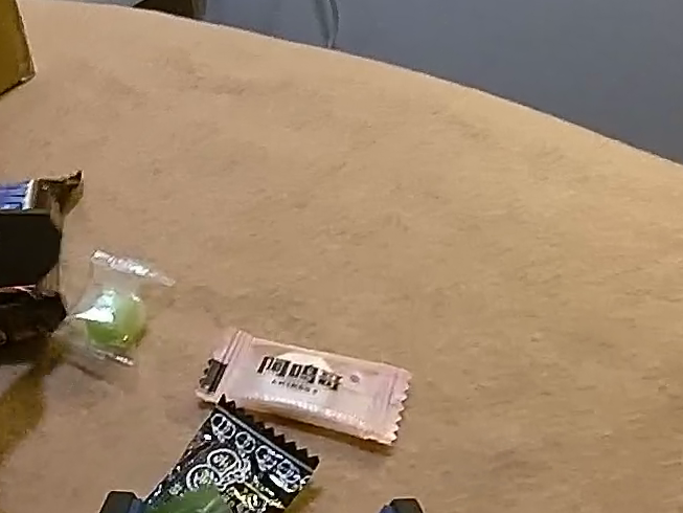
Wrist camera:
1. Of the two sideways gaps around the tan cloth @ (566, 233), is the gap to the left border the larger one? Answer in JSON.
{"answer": "yes"}
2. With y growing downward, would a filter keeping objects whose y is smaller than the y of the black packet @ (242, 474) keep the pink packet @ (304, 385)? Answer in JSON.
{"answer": "yes"}
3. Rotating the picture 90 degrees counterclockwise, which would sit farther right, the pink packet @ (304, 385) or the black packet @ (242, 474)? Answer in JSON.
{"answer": "the black packet"}
